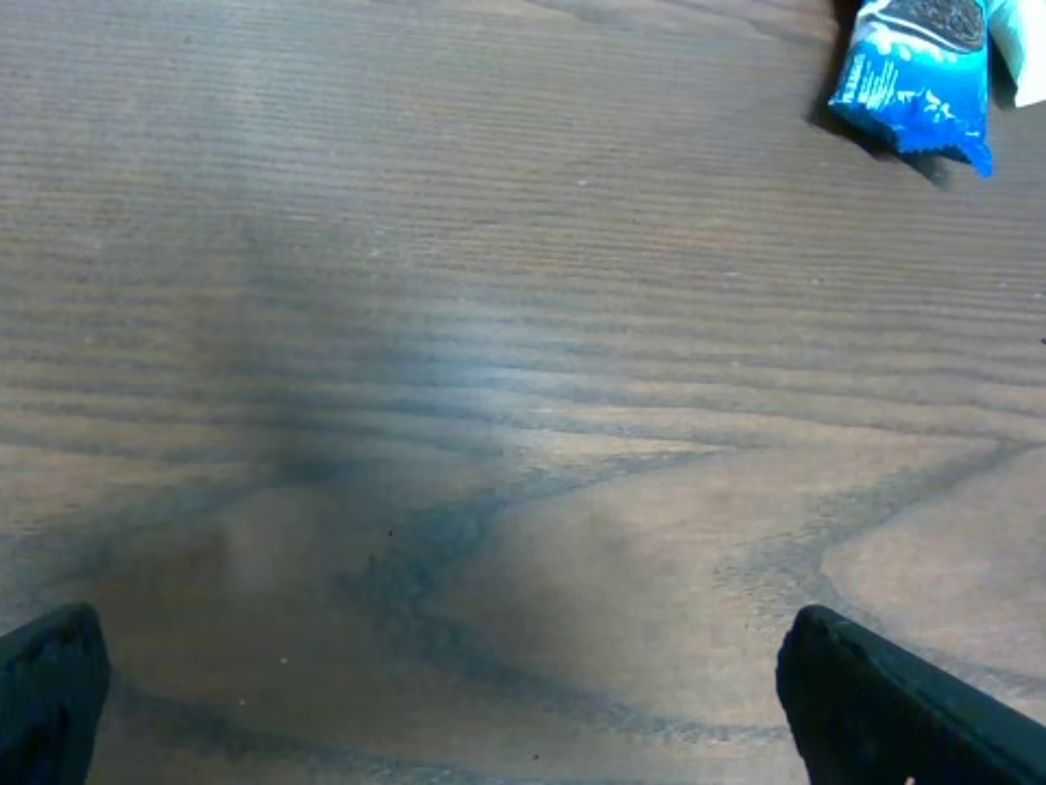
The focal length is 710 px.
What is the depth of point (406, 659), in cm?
16.9
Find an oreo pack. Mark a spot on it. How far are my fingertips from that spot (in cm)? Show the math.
Where the fingertips would meet: at (431, 645), depth ≈ 9.5 cm
Oreo pack: at (909, 94), depth ≈ 26.3 cm
Forward = object depth - fingertip depth = 26.3 - 9.5 = 16.8 cm
Right of the fingertips ≈ 17.8 cm
Down from the fingertips ≈ -14.6 cm
Straight-line distance = √(forward² + right² + down²) = √(16.8² + 17.8² + (-14.6)²) = 28.5 cm
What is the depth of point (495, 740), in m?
0.165
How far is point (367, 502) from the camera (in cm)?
18.4
